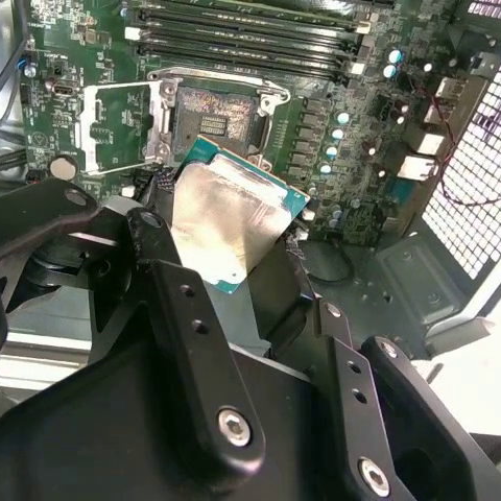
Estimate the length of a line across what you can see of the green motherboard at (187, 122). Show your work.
Real size ≈ 28.6 cm
Edges: (25, 122), (408, 122)
Apparent size = 408 - 25 = 383 px
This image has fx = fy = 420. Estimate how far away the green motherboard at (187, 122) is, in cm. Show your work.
Distance = focal length · real size / apparent size = 420 · 28.6 / 383 = 31.4 cm
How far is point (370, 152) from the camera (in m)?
0.31
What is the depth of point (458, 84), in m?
0.27
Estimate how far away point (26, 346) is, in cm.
23.7
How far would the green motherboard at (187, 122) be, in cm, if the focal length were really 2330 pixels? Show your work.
Distance = focal length · real size / apparent size = 2330 · 28.6 / 383 = 174.0 cm
